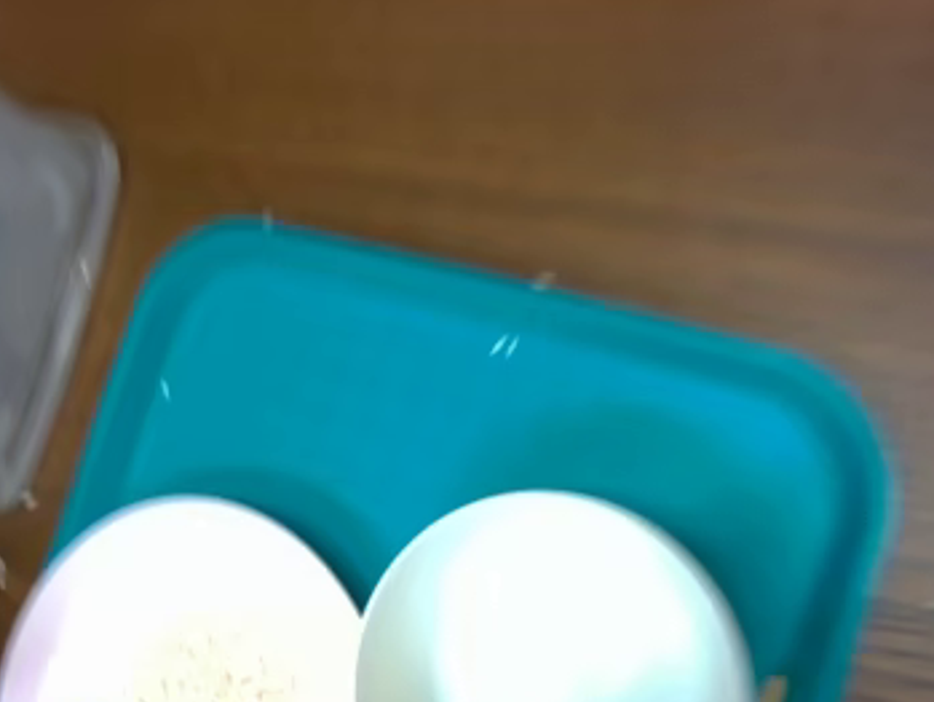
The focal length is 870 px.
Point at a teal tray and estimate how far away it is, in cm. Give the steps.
Position in the image: (359, 384)
Opposite edges: (116, 370), (882, 561)
Size in pixels = √((882 − 116)² + (561 − 370)²) = 789 px
Physical size ≈ 30.4 cm
Depth = focal length × physical size ÷ size in pixels = 870 × 30.4 ÷ 789 = 33.5 cm
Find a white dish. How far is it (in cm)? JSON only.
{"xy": [555, 681], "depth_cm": 29.4}
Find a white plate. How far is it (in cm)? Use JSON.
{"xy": [185, 555], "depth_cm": 35.2}
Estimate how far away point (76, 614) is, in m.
0.367
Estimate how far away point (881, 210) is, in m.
0.285
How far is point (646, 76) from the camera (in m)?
0.323
